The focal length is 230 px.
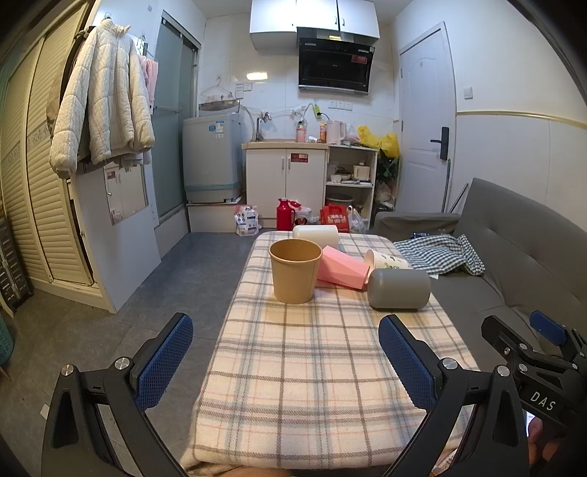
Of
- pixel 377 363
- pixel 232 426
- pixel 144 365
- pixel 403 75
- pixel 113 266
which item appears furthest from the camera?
pixel 403 75

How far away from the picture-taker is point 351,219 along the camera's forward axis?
1894 mm

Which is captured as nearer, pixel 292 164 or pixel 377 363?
pixel 377 363

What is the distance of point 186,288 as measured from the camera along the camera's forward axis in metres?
1.252

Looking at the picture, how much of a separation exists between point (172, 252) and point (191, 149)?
2.941ft

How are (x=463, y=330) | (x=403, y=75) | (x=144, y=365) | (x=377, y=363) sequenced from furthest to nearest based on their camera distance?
(x=403, y=75) → (x=463, y=330) → (x=377, y=363) → (x=144, y=365)

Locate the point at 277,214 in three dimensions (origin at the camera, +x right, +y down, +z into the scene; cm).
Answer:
(-5.8, -28.1, 172.9)

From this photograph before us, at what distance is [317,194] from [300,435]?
1933mm

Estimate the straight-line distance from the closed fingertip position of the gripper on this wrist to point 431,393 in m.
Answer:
0.093

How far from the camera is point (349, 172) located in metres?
2.082

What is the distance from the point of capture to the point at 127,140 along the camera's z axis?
2.409 feet

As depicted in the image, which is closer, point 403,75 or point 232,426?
point 232,426

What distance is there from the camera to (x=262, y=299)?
15.19 inches

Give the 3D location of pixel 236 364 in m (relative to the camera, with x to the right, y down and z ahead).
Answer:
(-0.062, 0.147, 0.260)

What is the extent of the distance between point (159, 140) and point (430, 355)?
186.6cm

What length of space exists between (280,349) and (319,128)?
2257 mm

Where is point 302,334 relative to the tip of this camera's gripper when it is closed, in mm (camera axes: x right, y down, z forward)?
(26, 87, 184)

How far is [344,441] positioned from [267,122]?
2.404m

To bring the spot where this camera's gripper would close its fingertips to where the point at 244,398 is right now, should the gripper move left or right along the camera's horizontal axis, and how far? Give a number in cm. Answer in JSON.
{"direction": "left", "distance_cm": 4.6}

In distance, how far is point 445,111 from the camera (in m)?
1.085

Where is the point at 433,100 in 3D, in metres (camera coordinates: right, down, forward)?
(1.167, -1.181, 1.182)

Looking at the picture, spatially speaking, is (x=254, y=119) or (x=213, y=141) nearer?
(x=213, y=141)

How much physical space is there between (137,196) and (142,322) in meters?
0.771

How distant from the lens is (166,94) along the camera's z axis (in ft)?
4.245

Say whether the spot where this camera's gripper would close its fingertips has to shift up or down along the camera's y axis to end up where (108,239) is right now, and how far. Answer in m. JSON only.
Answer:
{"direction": "up", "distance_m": 0.097}

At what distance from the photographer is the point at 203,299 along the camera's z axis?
1170 millimetres

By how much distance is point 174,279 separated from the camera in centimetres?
132.1
